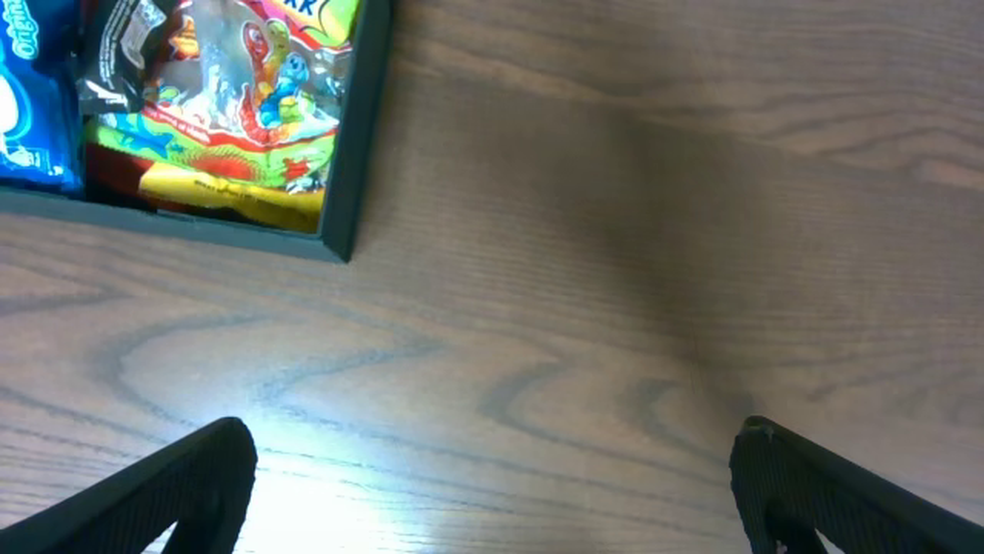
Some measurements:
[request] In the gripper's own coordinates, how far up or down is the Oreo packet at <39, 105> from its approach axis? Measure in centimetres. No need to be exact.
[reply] up by 5 centimetres
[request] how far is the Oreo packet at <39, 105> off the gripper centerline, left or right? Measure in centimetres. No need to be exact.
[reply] left by 21 centimetres
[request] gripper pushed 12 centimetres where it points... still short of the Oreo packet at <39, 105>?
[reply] yes
